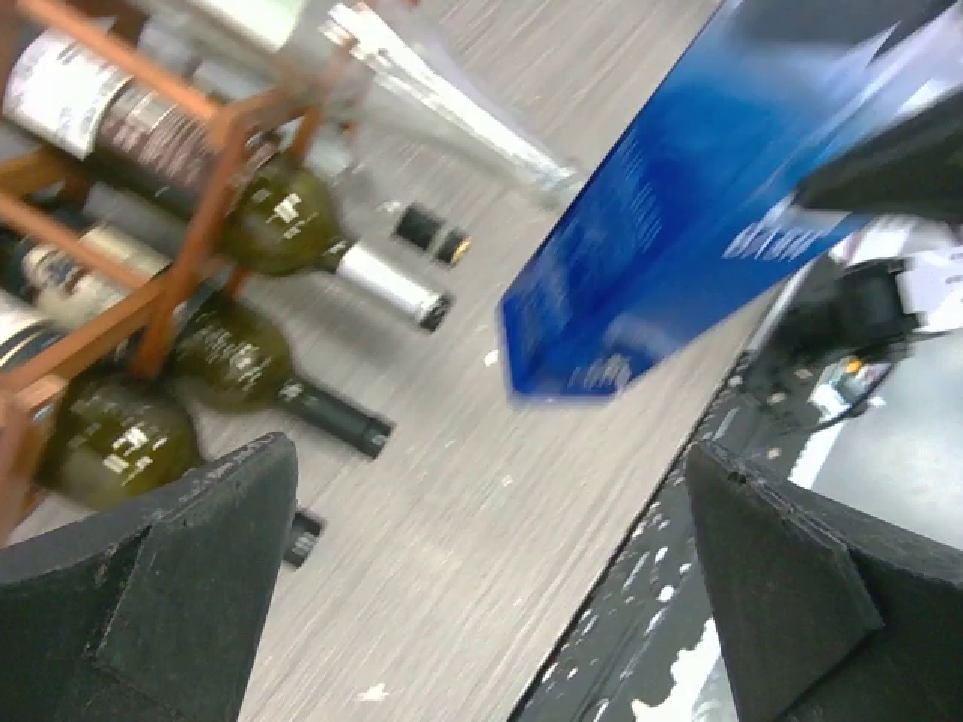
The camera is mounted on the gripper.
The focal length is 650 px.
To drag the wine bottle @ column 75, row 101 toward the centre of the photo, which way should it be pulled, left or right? Right
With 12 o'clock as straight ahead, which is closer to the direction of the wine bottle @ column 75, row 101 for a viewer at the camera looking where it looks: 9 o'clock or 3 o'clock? 9 o'clock
